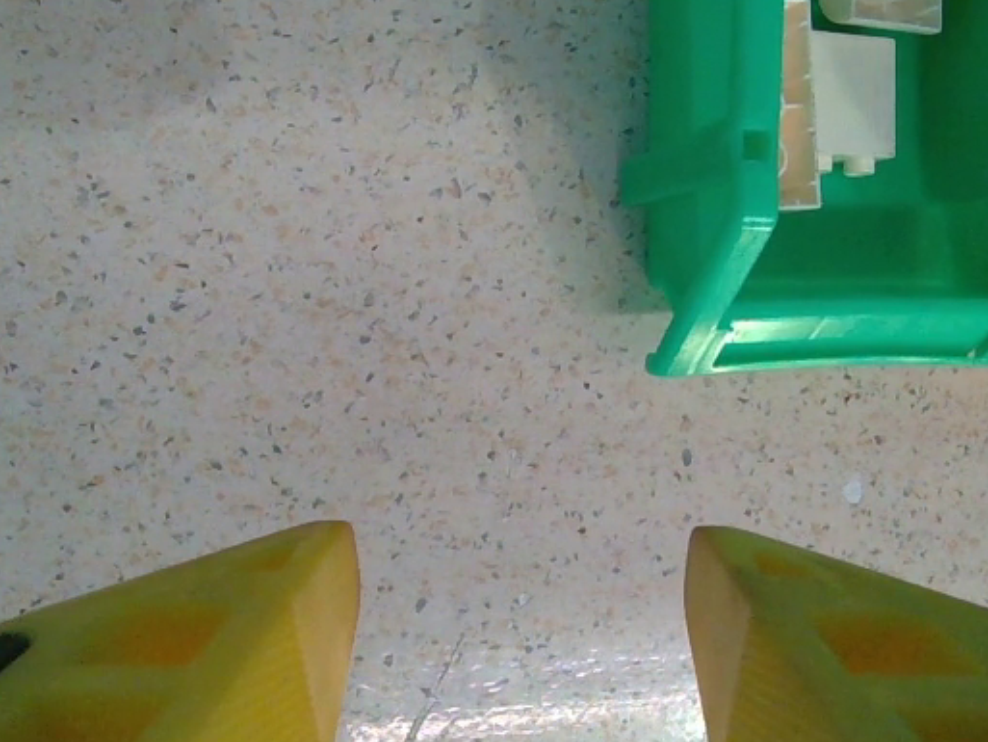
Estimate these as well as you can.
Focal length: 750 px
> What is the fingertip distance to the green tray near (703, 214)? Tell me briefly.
116 mm.
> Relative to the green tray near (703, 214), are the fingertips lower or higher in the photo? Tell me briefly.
The fingertips are lower in the photo.
